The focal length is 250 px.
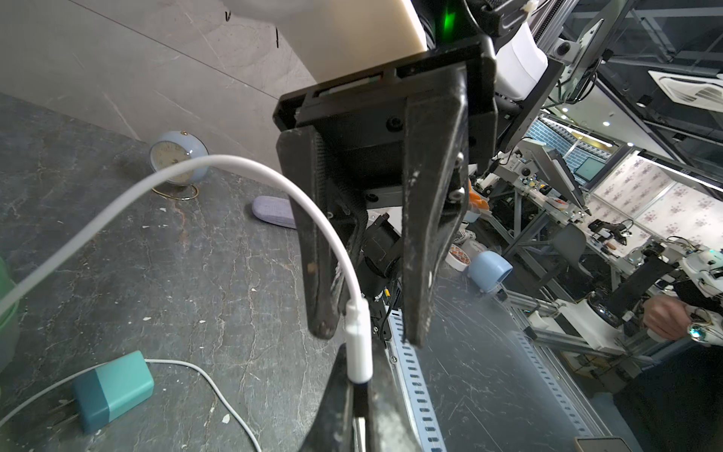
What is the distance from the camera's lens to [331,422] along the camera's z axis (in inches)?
2.47

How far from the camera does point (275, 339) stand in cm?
34.3

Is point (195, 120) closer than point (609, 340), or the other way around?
point (195, 120)

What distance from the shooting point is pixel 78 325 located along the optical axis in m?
0.262

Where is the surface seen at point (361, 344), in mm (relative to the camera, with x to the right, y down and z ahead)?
(0, 34, 71)

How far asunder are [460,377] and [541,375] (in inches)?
9.81

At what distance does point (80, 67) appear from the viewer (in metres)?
0.493

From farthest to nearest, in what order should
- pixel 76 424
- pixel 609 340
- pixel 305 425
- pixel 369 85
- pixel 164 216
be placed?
1. pixel 609 340
2. pixel 164 216
3. pixel 305 425
4. pixel 76 424
5. pixel 369 85

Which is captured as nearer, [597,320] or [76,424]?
[76,424]

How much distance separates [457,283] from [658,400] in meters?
0.598

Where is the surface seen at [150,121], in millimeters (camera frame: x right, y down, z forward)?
(-468, -197, 562)

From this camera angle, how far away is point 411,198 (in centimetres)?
9.1

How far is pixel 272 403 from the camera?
286 mm

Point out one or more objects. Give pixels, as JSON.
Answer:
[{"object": "thin white charging cable", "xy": [227, 161]}]

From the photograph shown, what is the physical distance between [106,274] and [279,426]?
10.64 inches

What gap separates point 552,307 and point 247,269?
0.905 m

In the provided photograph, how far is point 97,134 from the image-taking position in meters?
0.490

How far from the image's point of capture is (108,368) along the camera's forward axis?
0.753 feet
